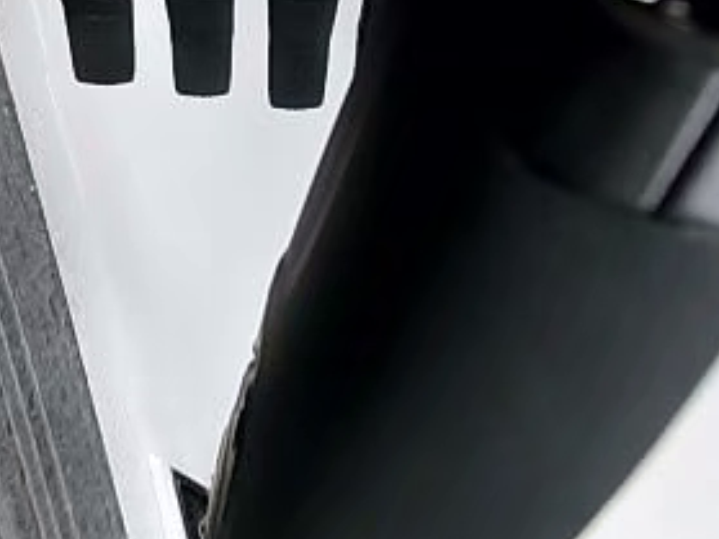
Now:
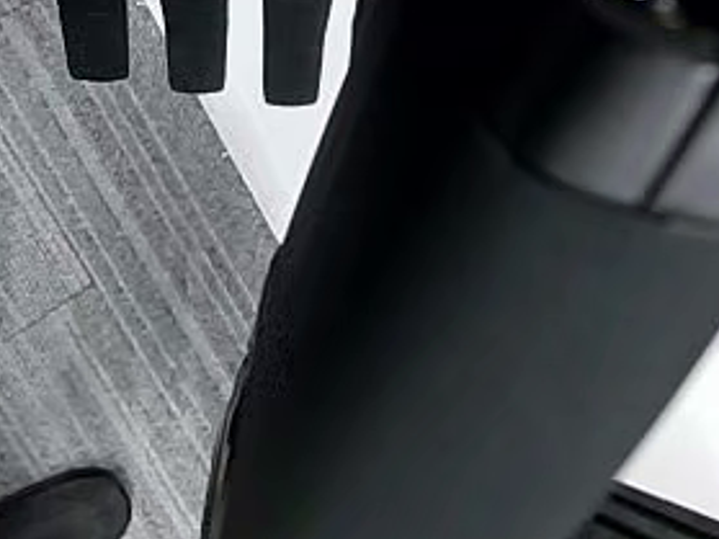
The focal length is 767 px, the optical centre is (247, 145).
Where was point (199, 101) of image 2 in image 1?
[21, 132]
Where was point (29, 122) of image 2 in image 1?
out of view
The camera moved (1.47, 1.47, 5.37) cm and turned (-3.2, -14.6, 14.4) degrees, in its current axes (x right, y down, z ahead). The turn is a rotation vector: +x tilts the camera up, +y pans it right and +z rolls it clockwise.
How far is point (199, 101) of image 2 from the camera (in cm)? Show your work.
In image 1: (21, 132)
Lens distortion: small
Without the rotation = (21, 132) rotated by (3.2, 14.6, -14.4) degrees = (219, 121)
Parallax in x = 219 - 199 = 20 px
Pixels from centre = 219 - 247 = -28 px
Depth = (focal length * move right - pixels from centre * move ahead) / parallax = (767 * 1.47 - (-28) * 5.37) / 20 = (1127.49 - (-150.36)) / 20 = 1277.85 / 20 = 63.9 cm
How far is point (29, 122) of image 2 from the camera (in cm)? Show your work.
In image 1: out of view, so can't triangulate
Depth by eye ~ 59.0 cm
